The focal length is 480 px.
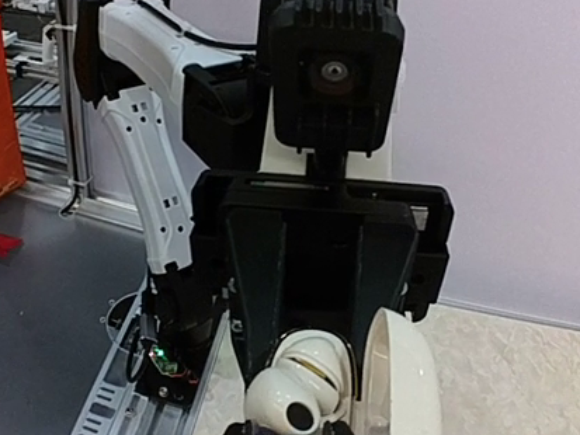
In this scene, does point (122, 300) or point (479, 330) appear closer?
point (122, 300)

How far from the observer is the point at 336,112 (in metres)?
0.14

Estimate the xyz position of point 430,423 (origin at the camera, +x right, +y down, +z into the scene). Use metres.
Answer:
(0.029, 0.042, 0.089)

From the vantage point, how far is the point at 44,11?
3.060 feet

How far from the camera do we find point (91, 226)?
69.6cm

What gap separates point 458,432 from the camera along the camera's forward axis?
0.55 m

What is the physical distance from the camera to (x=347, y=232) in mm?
168

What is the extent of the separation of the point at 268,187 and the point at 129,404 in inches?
17.13

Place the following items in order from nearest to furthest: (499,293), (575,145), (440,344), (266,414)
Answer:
(266,414) < (575,145) < (440,344) < (499,293)

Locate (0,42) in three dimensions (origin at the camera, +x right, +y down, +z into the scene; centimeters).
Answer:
(-40.2, -23.9, 55.1)

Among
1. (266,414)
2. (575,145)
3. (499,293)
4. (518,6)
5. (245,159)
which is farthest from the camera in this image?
(499,293)

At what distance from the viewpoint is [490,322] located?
2.310 ft

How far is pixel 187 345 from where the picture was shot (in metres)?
0.52

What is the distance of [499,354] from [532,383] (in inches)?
2.79

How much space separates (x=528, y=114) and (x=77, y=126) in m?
0.63

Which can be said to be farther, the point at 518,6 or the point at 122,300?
the point at 122,300

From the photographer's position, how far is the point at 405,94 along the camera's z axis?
564 mm

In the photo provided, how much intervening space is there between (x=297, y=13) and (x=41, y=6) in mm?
1089

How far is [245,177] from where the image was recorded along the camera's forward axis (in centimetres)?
18.5

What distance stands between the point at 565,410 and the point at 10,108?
3.089 feet

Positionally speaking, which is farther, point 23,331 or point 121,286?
point 121,286

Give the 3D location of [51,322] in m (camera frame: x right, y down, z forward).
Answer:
(-0.309, 0.139, 0.561)

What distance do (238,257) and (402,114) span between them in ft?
1.57
